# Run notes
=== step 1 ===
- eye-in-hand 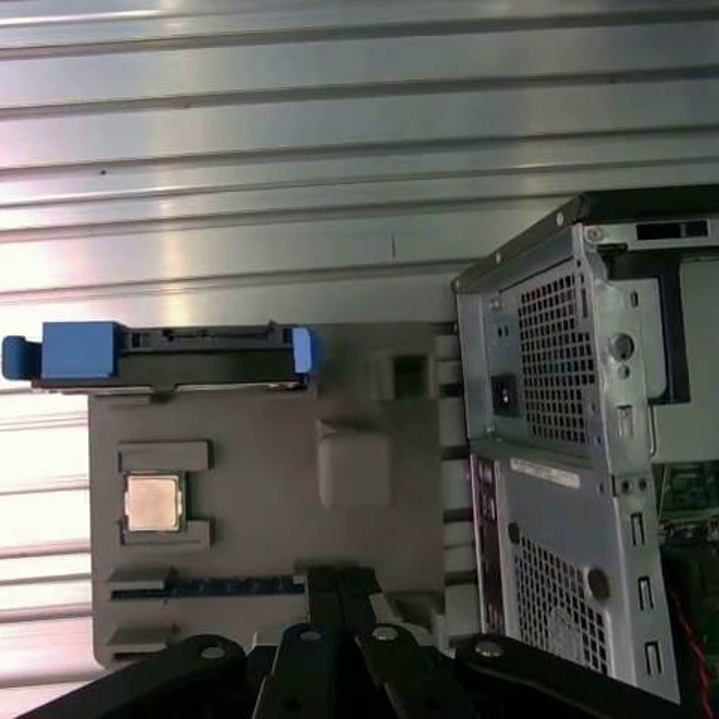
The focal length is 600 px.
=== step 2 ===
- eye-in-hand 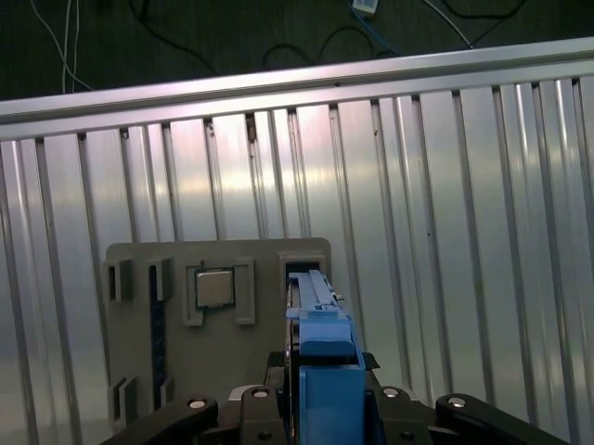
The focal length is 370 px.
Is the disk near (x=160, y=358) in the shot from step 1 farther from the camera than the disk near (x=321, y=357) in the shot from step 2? Yes.
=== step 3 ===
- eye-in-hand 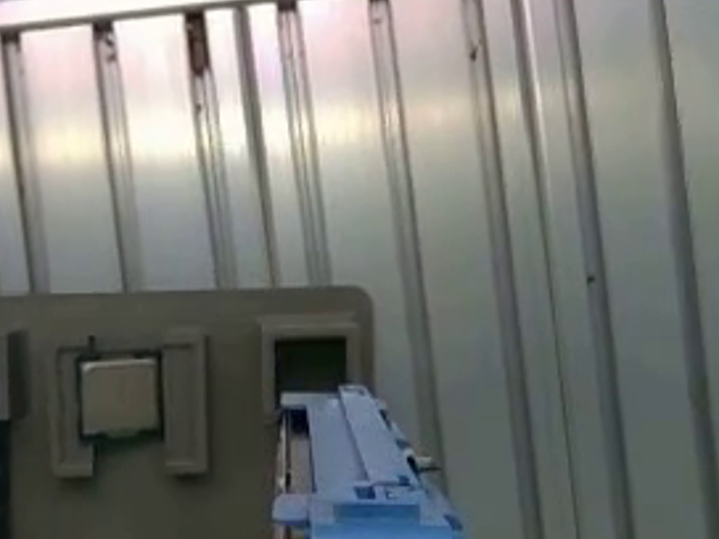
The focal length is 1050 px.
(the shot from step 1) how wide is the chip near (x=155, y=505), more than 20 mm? Yes.
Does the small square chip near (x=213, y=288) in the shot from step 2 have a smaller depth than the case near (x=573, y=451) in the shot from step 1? No.
